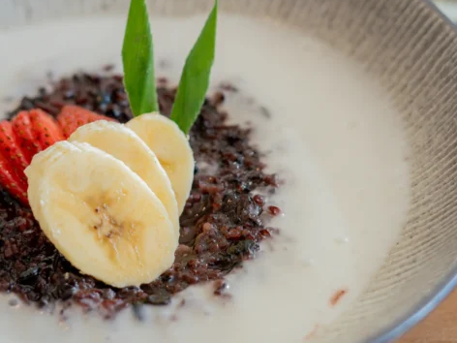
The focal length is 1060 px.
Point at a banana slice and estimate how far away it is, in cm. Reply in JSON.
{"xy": [101, 215], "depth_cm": 25.2}
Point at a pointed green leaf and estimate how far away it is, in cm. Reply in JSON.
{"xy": [138, 53], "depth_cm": 28.4}
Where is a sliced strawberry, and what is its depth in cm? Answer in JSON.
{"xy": [4, 170], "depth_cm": 27.7}
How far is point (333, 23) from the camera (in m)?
0.345
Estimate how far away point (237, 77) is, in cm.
33.2
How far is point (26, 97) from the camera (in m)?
0.317
